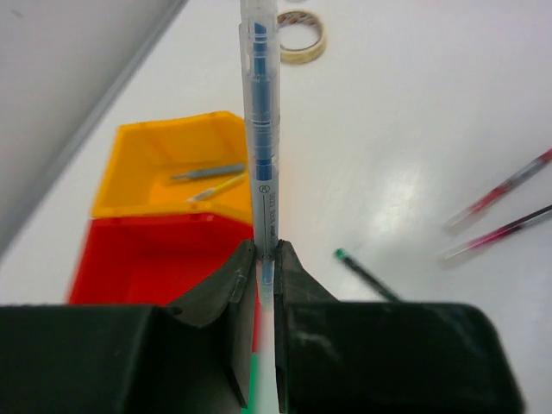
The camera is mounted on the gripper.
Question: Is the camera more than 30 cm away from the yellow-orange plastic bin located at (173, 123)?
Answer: yep

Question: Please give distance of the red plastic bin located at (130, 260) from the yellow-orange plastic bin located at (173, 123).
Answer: 16.5 cm

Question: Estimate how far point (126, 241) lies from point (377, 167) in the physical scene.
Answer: 29.2 cm

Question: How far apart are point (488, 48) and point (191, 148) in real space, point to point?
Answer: 38.7 cm

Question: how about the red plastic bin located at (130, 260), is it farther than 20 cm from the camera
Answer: yep

